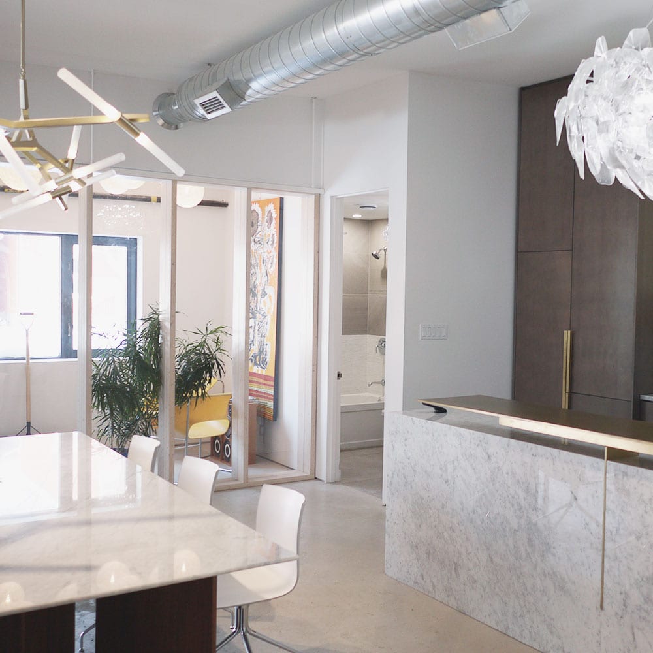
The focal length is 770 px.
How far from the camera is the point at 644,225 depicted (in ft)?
17.6

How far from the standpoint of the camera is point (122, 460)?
12.2 feet

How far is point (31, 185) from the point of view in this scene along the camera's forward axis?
2.61 m

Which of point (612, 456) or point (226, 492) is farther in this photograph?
point (226, 492)

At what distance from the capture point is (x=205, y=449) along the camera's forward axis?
6.33m

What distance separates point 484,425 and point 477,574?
2.39 feet

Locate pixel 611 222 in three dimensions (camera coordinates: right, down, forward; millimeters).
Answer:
(2043, -742, 5508)

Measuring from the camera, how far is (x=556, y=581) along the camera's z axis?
3352mm

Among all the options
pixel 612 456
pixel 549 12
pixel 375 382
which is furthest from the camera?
pixel 375 382

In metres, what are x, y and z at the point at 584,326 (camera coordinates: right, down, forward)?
(1.92, 0.00, 5.72)

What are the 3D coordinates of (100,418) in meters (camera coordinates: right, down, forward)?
(-1.71, 0.69, 5.81)

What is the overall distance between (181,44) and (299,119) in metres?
1.57

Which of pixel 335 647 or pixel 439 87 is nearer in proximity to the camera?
pixel 335 647

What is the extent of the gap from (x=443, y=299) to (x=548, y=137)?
150cm

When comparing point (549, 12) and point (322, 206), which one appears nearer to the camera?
point (549, 12)

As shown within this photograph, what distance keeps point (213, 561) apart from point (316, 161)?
476 cm

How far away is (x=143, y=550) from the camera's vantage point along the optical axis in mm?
2387

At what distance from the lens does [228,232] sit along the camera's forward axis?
21.0 ft

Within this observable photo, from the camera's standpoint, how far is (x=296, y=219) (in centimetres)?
674

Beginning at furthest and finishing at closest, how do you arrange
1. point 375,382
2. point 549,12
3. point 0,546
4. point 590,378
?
point 375,382 > point 590,378 > point 549,12 > point 0,546

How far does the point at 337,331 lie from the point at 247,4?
9.60 feet

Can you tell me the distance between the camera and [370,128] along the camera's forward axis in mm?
6051

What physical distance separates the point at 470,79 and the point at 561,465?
360 cm
